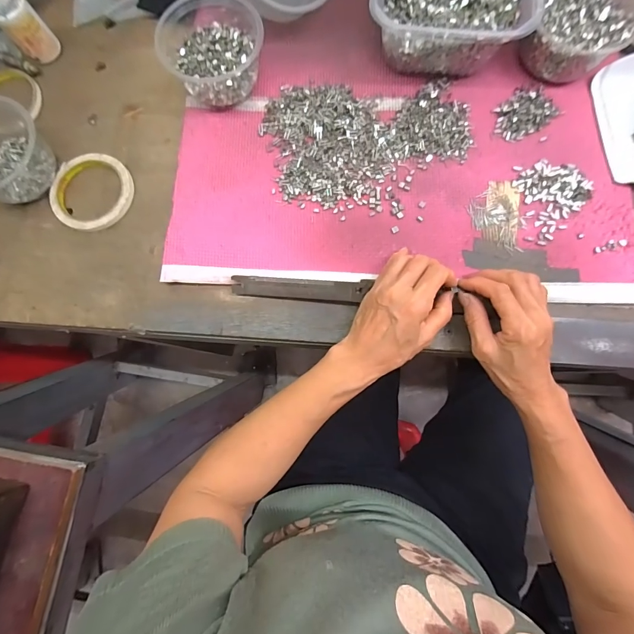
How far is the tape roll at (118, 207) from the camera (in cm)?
42.0
